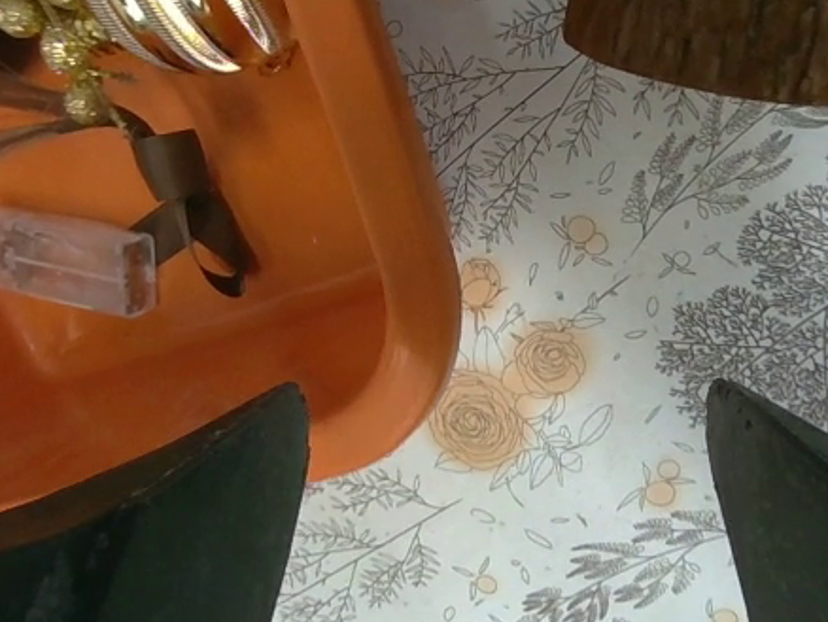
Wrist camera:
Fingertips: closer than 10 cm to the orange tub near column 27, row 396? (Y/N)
N

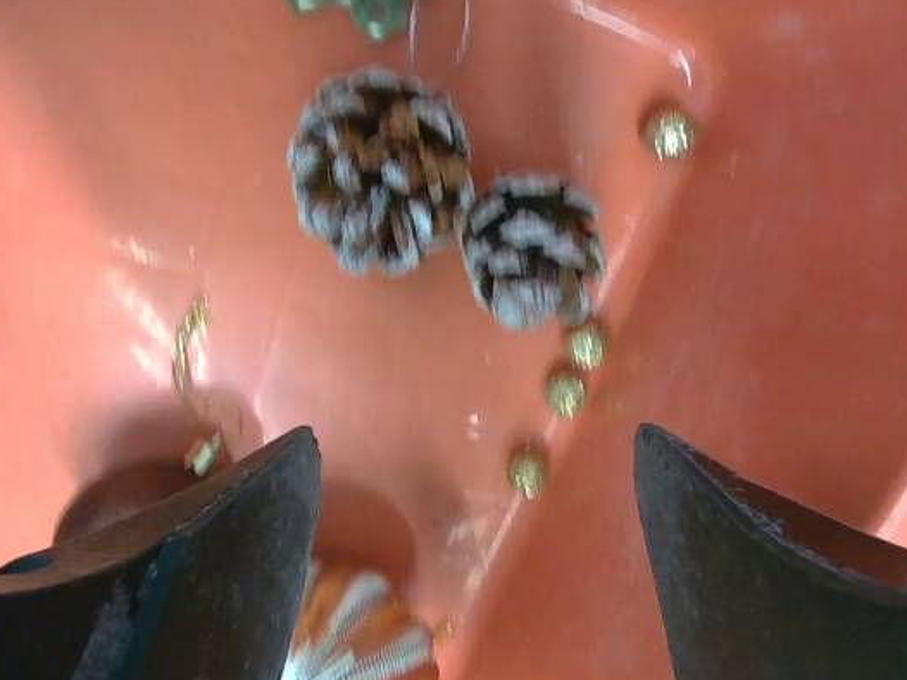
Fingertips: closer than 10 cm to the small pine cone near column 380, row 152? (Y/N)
Y

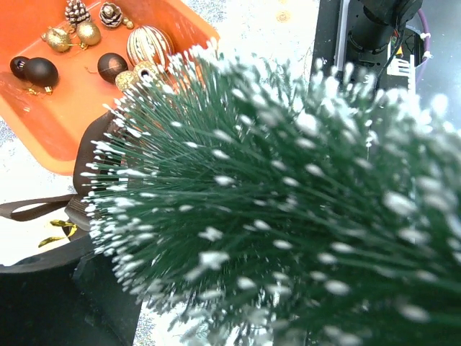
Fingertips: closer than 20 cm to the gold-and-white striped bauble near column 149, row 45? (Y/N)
N

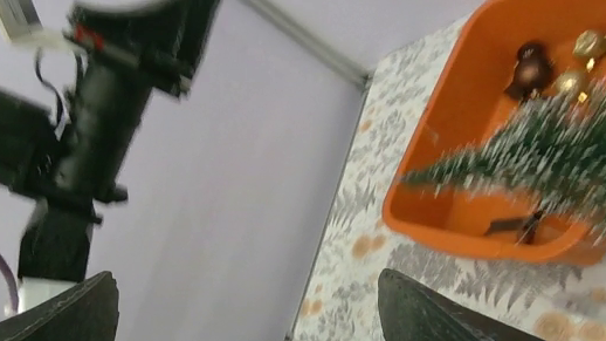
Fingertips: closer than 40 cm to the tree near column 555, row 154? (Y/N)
Y

